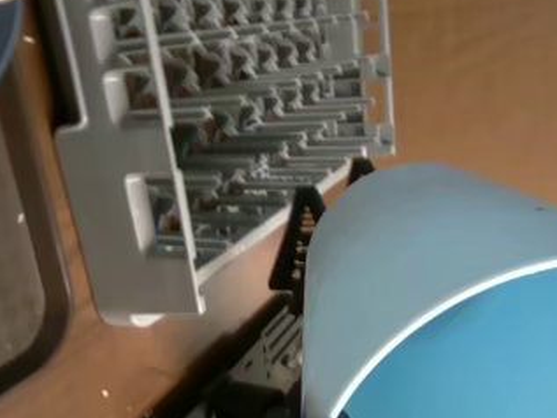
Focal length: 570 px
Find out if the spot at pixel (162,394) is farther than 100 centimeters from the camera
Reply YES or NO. NO
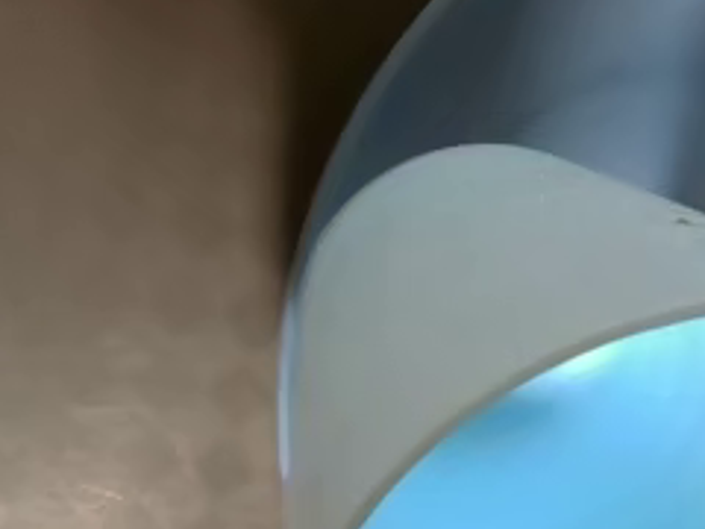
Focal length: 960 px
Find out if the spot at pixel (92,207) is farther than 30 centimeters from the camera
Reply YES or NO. NO
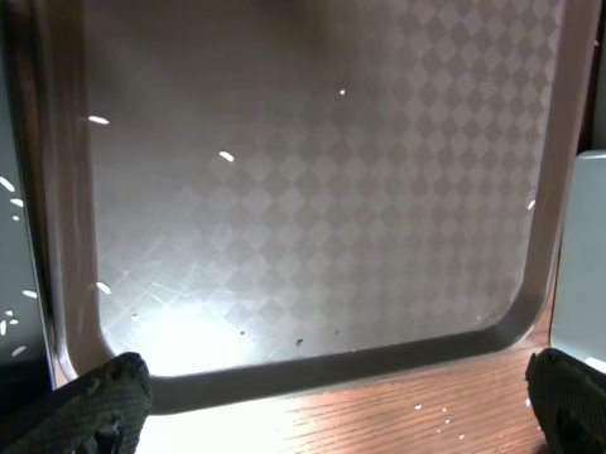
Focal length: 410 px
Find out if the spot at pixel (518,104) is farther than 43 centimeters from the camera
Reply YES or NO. NO
